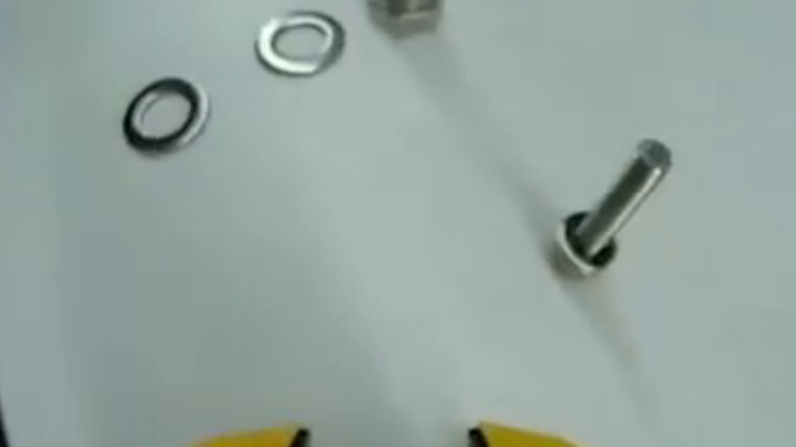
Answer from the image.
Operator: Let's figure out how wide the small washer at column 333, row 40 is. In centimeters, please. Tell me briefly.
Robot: 3.6 cm, roughly.
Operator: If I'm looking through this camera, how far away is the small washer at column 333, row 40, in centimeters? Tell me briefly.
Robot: About 20.5 cm from the camera.
